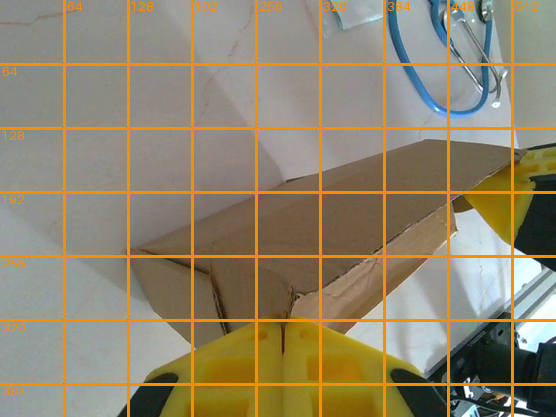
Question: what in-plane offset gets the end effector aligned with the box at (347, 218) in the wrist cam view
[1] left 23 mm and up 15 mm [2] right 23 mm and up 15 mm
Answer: 2

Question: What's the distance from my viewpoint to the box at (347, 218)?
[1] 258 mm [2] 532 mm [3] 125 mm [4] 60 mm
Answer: 3

